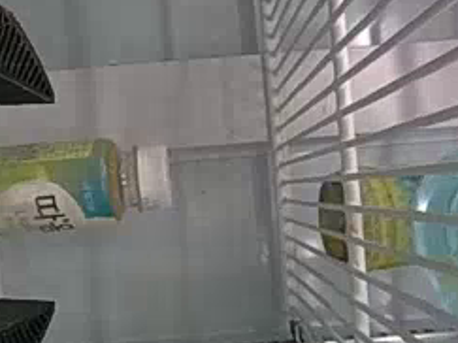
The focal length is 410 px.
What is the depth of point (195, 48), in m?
0.41
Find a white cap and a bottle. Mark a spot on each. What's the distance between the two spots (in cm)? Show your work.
White cap: at (151, 155), depth ≈ 24.6 cm
Bottle: at (48, 187), depth ≈ 23.2 cm
Gap in the image plane ≈ 6.0 cm
Depth gap = 24.6 - 23.2 = 1.4 cm
Distance = sqrt(gap in the image plane^2 + depth gap^2) = sqrt(6.0^2 + 1.4^2) = 6.2 cm
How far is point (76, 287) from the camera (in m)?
0.41
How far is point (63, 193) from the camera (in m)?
0.23
